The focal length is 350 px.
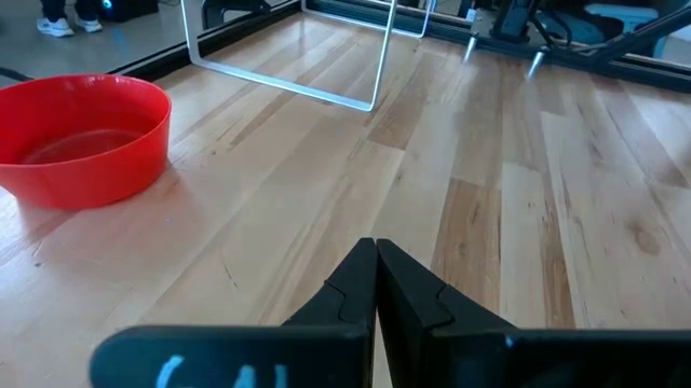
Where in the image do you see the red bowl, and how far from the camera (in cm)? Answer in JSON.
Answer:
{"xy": [81, 134], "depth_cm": 26.5}

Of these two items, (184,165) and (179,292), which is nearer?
(179,292)

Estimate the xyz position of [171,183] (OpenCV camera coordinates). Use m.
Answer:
(-0.124, -0.010, 0.245)

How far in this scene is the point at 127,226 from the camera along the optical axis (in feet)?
0.698

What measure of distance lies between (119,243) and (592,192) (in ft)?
1.174

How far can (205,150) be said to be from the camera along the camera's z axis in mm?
279

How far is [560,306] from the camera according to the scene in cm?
20.6

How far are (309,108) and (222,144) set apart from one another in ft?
0.331

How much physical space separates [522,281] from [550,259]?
34mm

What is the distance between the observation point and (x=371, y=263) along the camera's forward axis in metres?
0.086

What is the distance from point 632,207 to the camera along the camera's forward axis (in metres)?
0.289

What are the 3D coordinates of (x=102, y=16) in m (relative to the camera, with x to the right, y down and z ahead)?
(-1.809, -1.339, 2.550)

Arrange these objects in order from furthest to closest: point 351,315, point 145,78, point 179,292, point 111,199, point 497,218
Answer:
point 145,78, point 497,218, point 111,199, point 179,292, point 351,315

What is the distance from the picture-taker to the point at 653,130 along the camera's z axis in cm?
40.9

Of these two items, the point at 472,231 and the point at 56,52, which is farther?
the point at 56,52

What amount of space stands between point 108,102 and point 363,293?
0.283 metres

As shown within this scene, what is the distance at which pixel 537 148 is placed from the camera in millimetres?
345

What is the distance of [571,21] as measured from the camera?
1.761 ft
